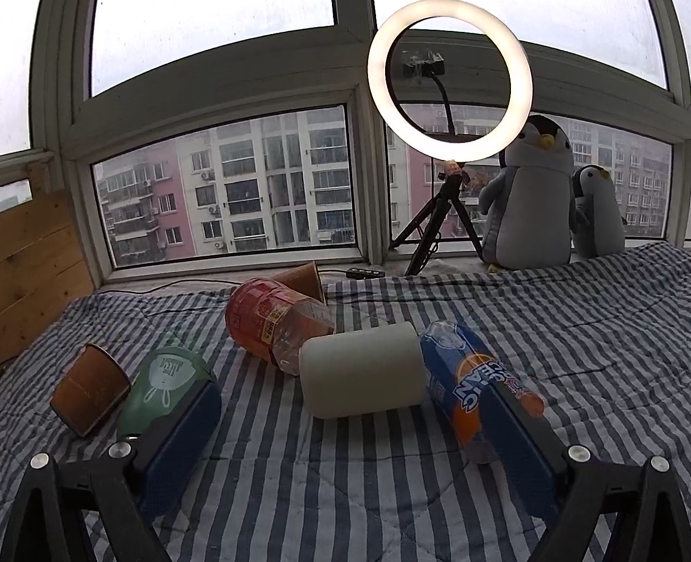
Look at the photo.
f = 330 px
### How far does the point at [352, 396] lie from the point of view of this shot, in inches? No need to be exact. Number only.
10

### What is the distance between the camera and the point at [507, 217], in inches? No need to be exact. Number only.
21

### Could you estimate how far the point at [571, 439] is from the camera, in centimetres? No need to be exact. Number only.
20

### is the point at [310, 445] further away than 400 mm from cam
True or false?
false

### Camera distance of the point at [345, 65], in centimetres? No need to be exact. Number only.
50

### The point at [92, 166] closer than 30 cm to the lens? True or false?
false

